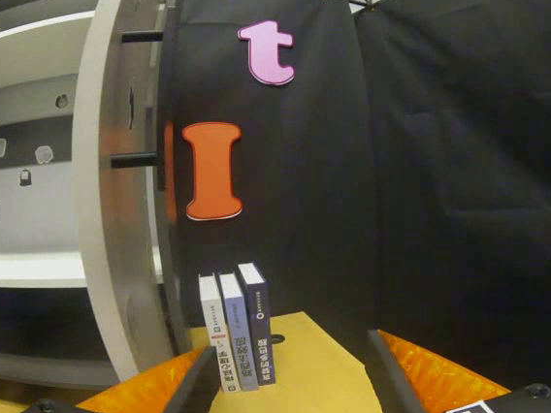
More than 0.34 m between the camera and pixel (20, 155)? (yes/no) yes
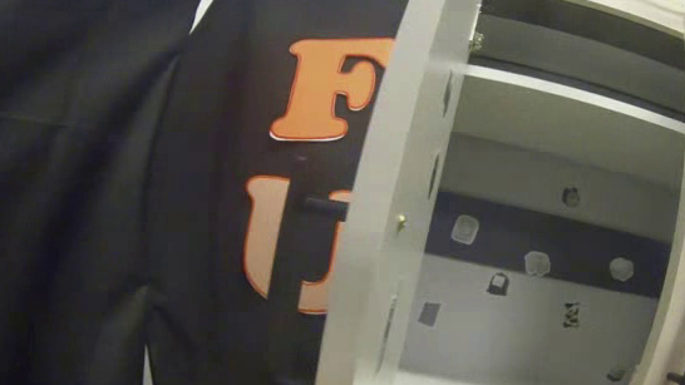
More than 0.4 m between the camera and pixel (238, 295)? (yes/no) yes
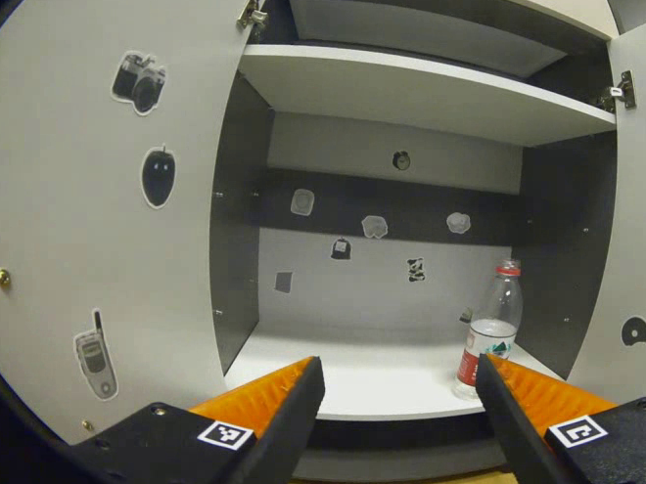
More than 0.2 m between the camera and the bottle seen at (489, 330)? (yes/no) yes
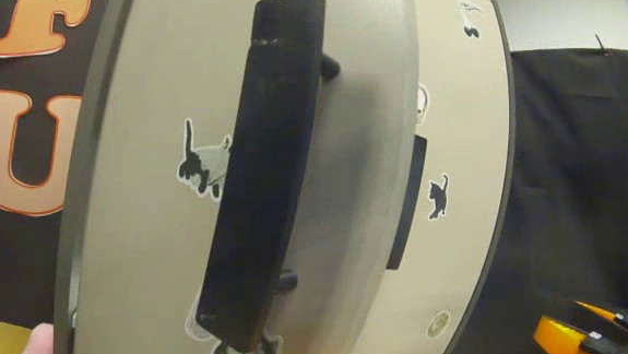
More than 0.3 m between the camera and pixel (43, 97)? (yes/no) yes
